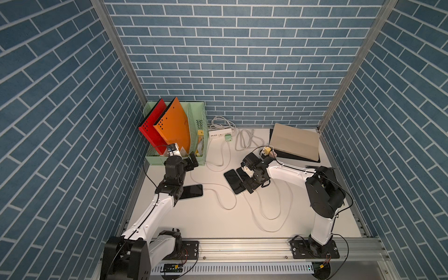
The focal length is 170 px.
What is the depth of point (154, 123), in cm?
82.2
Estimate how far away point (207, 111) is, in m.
1.165
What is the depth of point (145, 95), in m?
1.059
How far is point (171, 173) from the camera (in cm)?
62.1
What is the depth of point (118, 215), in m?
0.848
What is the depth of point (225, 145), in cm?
113.1
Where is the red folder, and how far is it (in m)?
(147, 127), 0.840 m
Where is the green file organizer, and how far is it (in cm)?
(148, 107), 100.2 cm
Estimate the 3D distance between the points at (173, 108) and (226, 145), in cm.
40.2
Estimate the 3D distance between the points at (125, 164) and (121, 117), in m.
0.241
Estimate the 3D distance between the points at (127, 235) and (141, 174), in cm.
69.1
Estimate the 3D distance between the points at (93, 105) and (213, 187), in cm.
65.7
